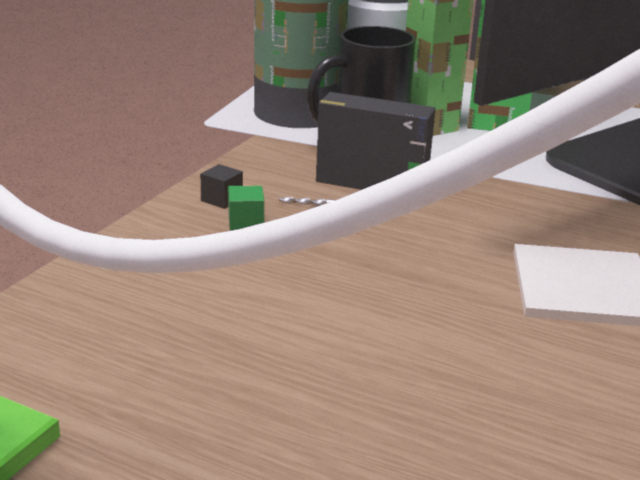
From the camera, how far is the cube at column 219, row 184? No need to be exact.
about 76 cm
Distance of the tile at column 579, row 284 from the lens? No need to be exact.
about 67 cm
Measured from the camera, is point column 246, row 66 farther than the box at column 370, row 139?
yes
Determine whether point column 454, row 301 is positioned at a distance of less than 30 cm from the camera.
no
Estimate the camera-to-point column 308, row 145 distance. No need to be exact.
about 89 cm
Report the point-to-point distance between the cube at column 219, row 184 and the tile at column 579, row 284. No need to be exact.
about 28 cm
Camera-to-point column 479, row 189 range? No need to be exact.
about 82 cm
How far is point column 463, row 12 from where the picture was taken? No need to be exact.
about 88 cm
